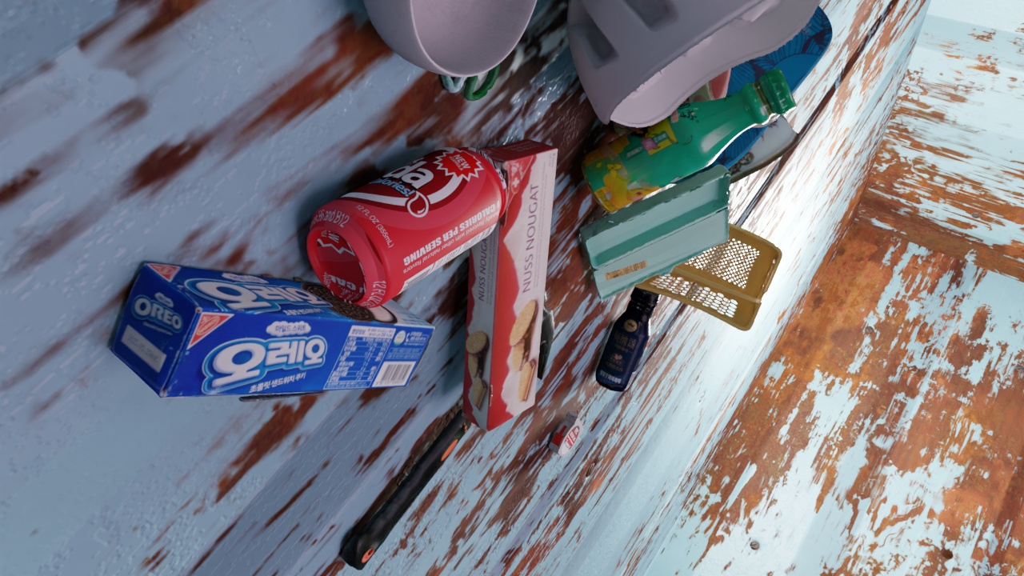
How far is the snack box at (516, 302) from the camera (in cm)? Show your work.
Edges: (518, 141), (496, 427)
Physical size ≈ 26.6 cm
Size in the image = √((518 - 496)² + (427 - 141)²) = 287 px
Focal length ≈ 730 px
Depth = focal length × physical size / size in the image = 730 × 26.6 / 287 = 67.7 cm
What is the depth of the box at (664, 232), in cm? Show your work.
Edges: (588, 260), (729, 197)
Physical size ≈ 18.8 cm
Size in the image = √((729 - 588)² + (260 - 197)²) = 154 px
Depth = focal length × physical size / size in the image = 730 × 18.8 / 154 = 89.1 cm
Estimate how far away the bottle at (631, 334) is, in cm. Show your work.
Edges: (646, 290), (609, 389)
Physical size ≈ 15.5 cm
Size in the image = √((646 - 609)² + (389 - 290)²) = 106 px
Depth = focal length × physical size / size in the image = 730 × 15.5 / 106 = 106.7 cm
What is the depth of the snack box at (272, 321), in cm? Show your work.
Edges: (117, 323), (418, 364)
Physical size ≈ 20.0 cm
Size in the image = √((418 - 117)² + (364 - 323)²) = 304 px
Depth = focal length × physical size / size in the image = 730 × 20.0 / 304 = 48.0 cm
